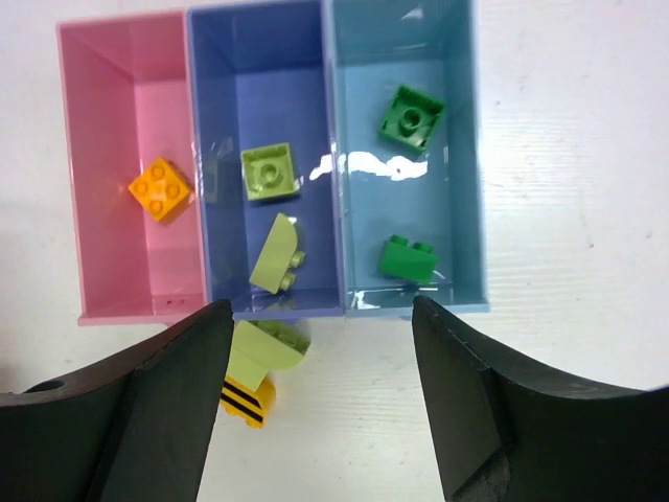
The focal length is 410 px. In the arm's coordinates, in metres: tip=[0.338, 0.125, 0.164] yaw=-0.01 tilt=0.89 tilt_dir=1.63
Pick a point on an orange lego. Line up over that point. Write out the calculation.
Orange lego: pixel (159, 188)
Going straight down, the gripper lands at: (337, 292)
Error right in the picture: about -0.123 m
Error up in the picture: about 0.065 m
Picture right, in the arm's axes = (cos(yaw), sin(yaw)) = (cos(-0.01), sin(-0.01)) = (1.000, -0.010)
Picture up, in the arm's axes = (-sin(yaw), cos(yaw)) = (0.010, 1.000)
Move = error right * picture right + error up * picture up = -0.123 * (1.000, -0.010) + 0.065 * (0.010, 1.000) = (-0.122, 0.066) m
New position = tip + move = (0.338, 0.125) + (-0.122, 0.066) = (0.216, 0.191) m
Length of the move = sqrt((-0.122)^2 + 0.066^2) = 0.139 m
Lined up before moving (within 0.02 m)? 0.139 >= 0.02, so no
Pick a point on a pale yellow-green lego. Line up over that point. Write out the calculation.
Pale yellow-green lego: pixel (279, 256)
Going straight down, the gripper lands at: (337, 292)
Error right in the picture: about -0.039 m
Error up in the picture: about 0.019 m
Picture right, in the arm's axes = (cos(yaw), sin(yaw)) = (cos(-0.01), sin(-0.01)) = (1.000, -0.010)
Picture up, in the arm's axes = (-sin(yaw), cos(yaw)) = (0.010, 1.000)
Move = error right * picture right + error up * picture up = -0.039 * (1.000, -0.010) + 0.019 * (0.010, 1.000) = (-0.039, 0.019) m
New position = tip + move = (0.338, 0.125) + (-0.039, 0.019) = (0.299, 0.144) m
Length of the move = sqrt((-0.039)^2 + 0.019^2) = 0.043 m
Lined up before moving (within 0.02 m)? 0.043 >= 0.02, so no
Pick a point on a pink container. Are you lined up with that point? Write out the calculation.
Pink container: pixel (123, 67)
Going straight down, the gripper lands at: (337, 292)
Error right in the picture: about -0.144 m
Error up in the picture: about 0.146 m
Picture right, in the arm's axes = (cos(yaw), sin(yaw)) = (cos(-0.01), sin(-0.01)) = (1.000, -0.010)
Picture up, in the arm's axes = (-sin(yaw), cos(yaw)) = (0.010, 1.000)
Move = error right * picture right + error up * picture up = -0.144 * (1.000, -0.010) + 0.146 * (0.010, 1.000) = (-0.143, 0.147) m
New position = tip + move = (0.338, 0.125) + (-0.143, 0.147) = (0.195, 0.272) m
Length of the move = sqrt((-0.143)^2 + 0.147^2) = 0.205 m
Lined up (within 0.02 m)? 0.205 >= 0.02, so no
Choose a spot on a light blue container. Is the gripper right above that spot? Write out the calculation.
Light blue container: pixel (387, 44)
Going straight down, the gripper lands at: (337, 292)
Error right in the picture: about 0.029 m
Error up in the picture: about 0.153 m
Picture right, in the arm's axes = (cos(yaw), sin(yaw)) = (cos(-0.01), sin(-0.01)) = (1.000, -0.010)
Picture up, in the arm's axes = (-sin(yaw), cos(yaw)) = (0.010, 1.000)
Move = error right * picture right + error up * picture up = 0.029 * (1.000, -0.010) + 0.153 * (0.010, 1.000) = (0.031, 0.153) m
New position = tip + move = (0.338, 0.125) + (0.031, 0.153) = (0.369, 0.278) m
Length of the move = sqrt(0.031^2 + 0.153^2) = 0.156 m
Lined up (within 0.02 m)? 0.156 >= 0.02, so no
